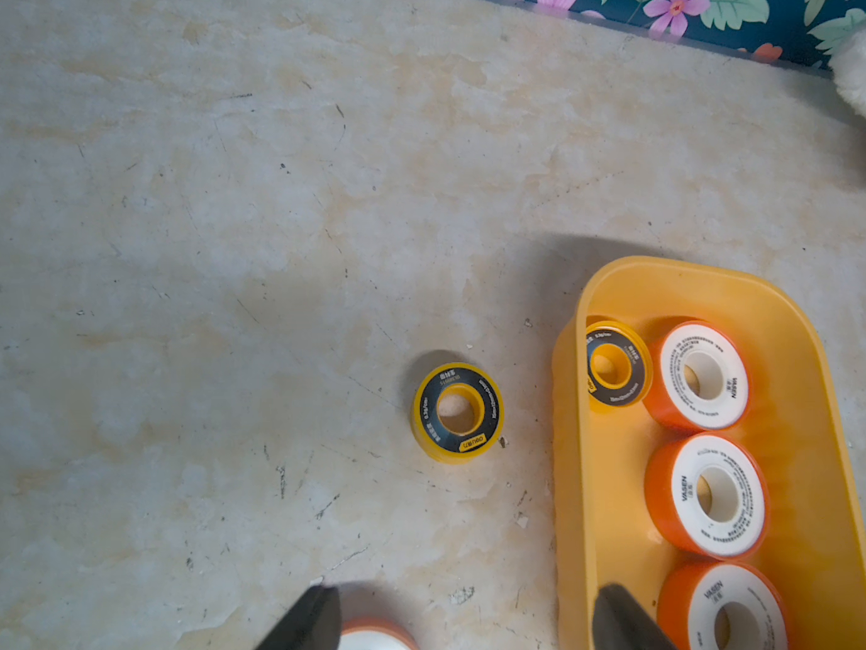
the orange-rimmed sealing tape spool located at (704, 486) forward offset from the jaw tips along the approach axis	14.4 cm
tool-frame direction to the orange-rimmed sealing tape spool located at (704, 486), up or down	down
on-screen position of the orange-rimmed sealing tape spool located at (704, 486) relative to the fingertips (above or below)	above
